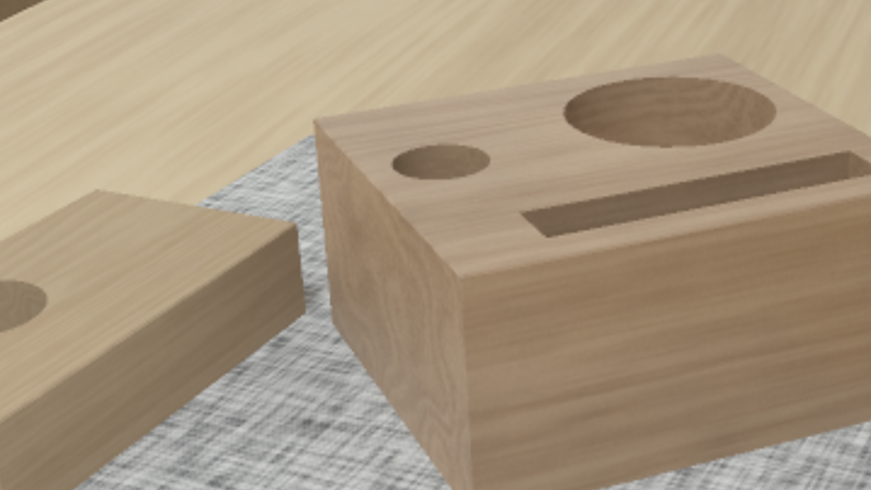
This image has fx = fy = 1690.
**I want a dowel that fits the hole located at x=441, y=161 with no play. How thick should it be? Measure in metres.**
0.022 metres

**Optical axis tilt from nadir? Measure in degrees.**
67°

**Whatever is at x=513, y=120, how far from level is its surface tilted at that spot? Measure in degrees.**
0°

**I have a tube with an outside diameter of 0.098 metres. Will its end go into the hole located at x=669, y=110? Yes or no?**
no

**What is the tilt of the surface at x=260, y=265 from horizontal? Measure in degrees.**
89°

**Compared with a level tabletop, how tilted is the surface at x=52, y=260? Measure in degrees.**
0°

